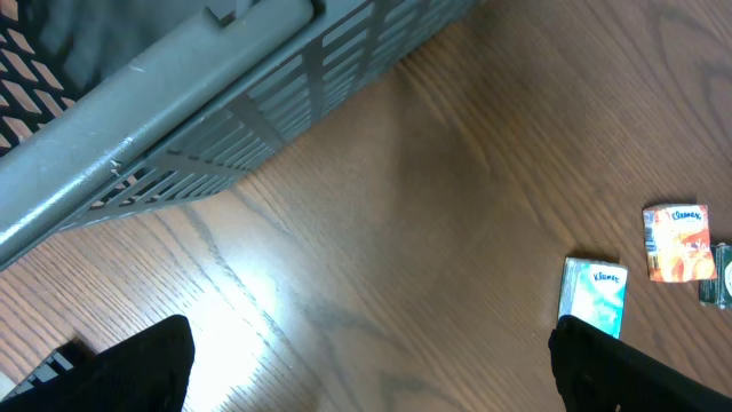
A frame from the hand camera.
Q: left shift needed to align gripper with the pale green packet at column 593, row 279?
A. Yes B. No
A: B
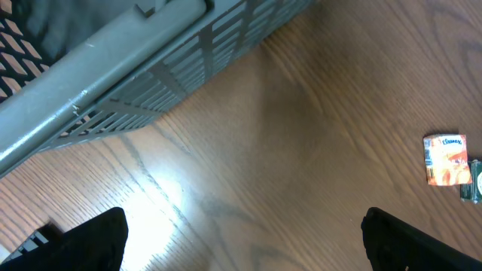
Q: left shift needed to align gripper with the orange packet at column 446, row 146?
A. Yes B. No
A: B
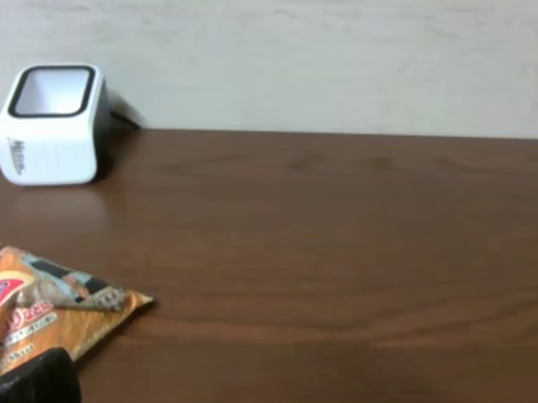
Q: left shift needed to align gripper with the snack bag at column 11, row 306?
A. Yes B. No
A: A
